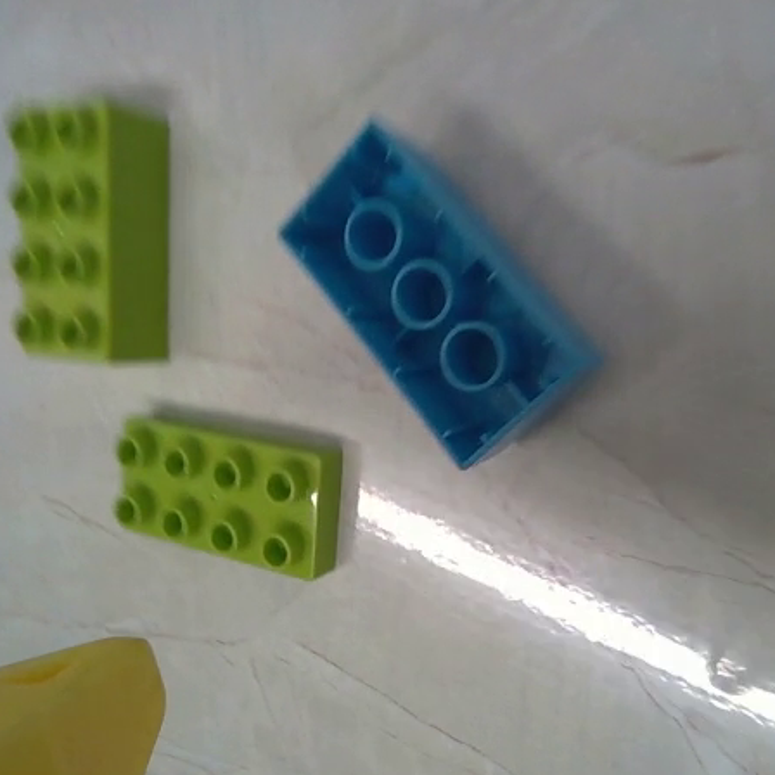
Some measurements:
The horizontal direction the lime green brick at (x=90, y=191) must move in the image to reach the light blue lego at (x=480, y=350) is right.
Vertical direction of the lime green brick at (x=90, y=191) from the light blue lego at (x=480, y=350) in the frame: up
